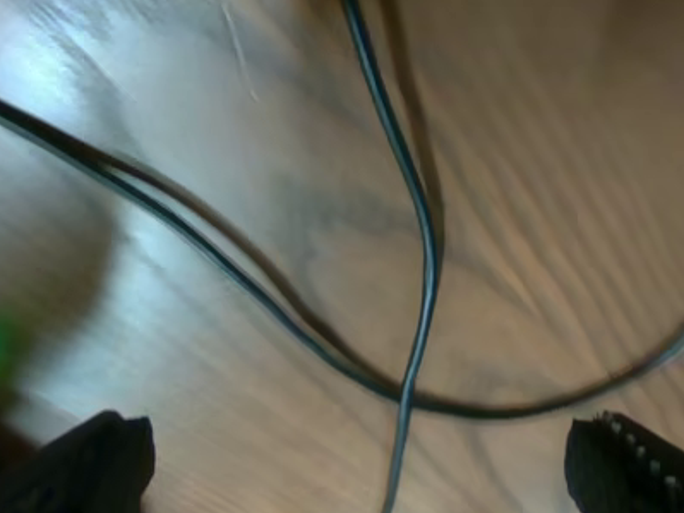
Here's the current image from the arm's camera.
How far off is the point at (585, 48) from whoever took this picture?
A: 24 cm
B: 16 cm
B: 16 cm
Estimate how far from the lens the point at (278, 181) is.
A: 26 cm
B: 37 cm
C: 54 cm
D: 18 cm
D: 18 cm
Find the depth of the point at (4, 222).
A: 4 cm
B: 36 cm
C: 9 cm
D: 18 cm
D: 18 cm
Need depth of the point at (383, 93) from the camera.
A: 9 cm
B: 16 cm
B: 16 cm
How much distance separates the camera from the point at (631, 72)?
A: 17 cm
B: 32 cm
A: 17 cm
